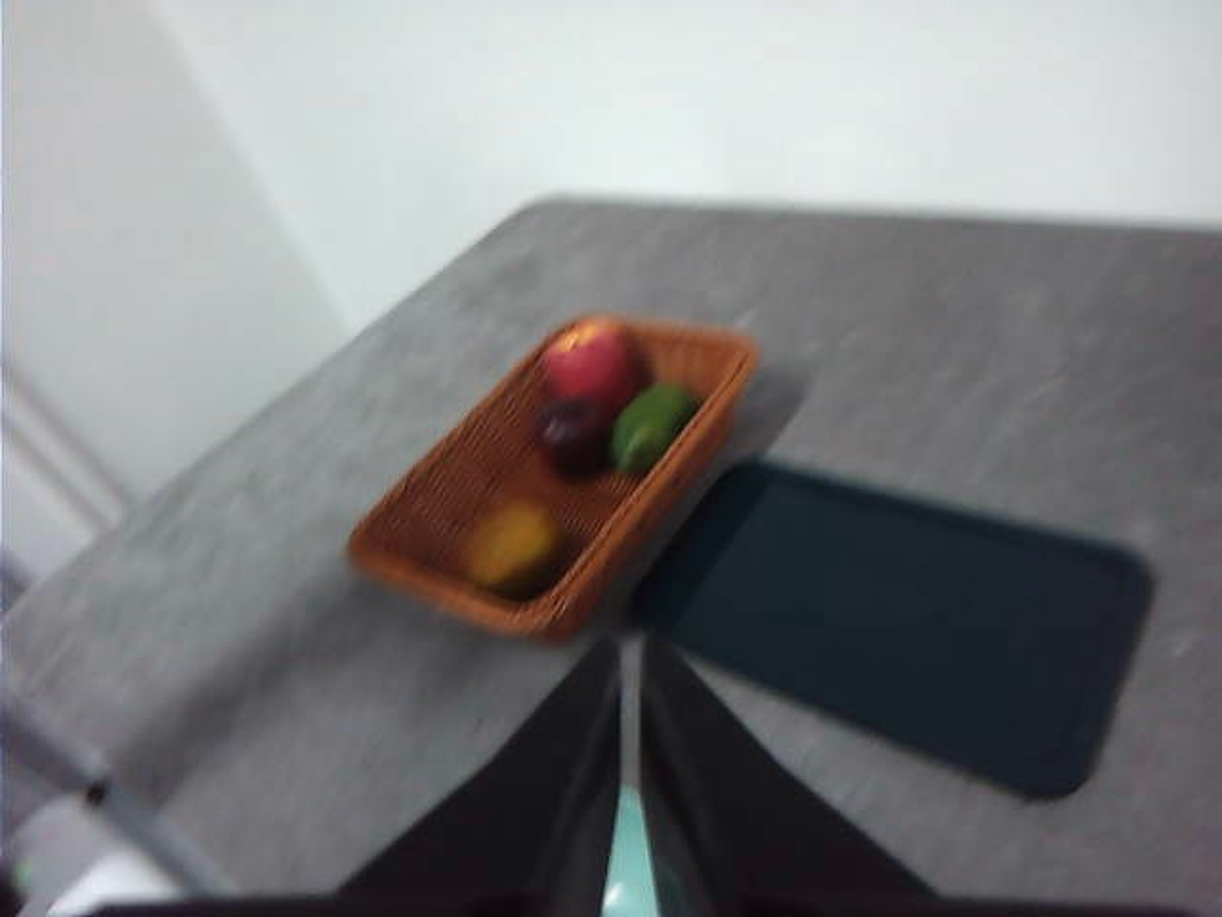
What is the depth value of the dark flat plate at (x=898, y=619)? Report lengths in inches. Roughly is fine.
About 19 inches
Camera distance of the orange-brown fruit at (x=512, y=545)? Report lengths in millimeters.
About 548 millimeters
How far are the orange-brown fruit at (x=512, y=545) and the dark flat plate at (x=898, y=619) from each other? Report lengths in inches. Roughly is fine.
About 9 inches
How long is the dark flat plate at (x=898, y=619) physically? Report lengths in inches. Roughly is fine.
About 10 inches
